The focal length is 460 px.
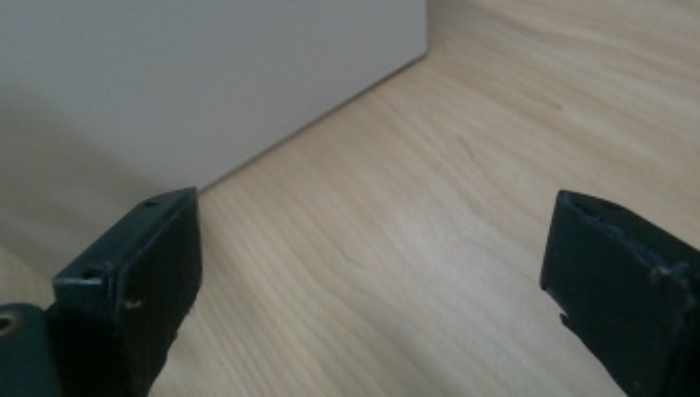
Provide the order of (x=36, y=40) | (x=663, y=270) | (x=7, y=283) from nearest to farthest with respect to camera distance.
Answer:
1. (x=663, y=270)
2. (x=36, y=40)
3. (x=7, y=283)

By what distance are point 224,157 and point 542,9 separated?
9.89 inches

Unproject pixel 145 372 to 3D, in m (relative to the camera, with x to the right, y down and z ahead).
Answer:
(-0.032, 0.028, 0.070)

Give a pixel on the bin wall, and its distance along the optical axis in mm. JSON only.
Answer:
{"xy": [145, 61], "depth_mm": 204}

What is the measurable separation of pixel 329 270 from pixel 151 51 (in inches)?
5.25

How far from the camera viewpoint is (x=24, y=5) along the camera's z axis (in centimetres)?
16.3

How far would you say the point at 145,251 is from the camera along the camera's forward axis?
71 mm

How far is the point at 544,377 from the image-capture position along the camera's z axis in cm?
18.3

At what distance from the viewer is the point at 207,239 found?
0.25m

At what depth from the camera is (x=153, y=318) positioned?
0.241ft

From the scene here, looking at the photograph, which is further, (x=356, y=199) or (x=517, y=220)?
(x=356, y=199)

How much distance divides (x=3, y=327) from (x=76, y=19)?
16.1 centimetres

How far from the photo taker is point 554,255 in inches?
3.63

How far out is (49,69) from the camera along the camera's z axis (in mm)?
181

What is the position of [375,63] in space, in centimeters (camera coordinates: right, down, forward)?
(1.6, -8.7, 29.4)

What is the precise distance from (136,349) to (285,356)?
0.14 m

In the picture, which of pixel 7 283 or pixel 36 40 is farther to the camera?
pixel 7 283

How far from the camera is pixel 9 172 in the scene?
0.19 meters
